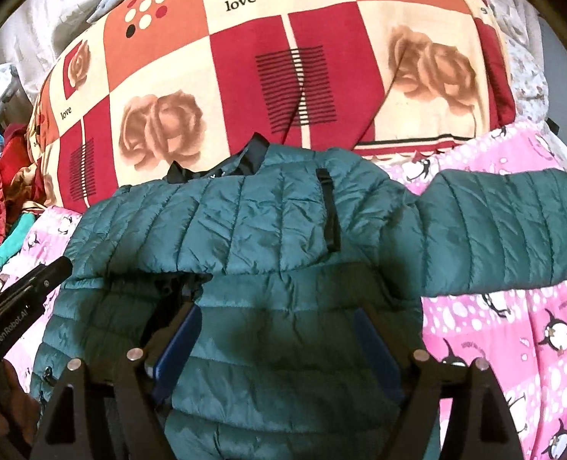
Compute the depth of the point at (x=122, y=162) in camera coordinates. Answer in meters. The depth is 0.371m.
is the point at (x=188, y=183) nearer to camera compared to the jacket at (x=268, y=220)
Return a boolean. false
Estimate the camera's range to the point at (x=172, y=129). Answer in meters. The camera is 0.343m from the point at (x=172, y=129).
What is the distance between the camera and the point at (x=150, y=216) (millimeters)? The point at (x=150, y=216) sits about 243mm away.
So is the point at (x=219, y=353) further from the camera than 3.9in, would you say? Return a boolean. true
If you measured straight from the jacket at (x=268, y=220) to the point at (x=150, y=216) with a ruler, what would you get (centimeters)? Roughly 14.1cm in a straight line.
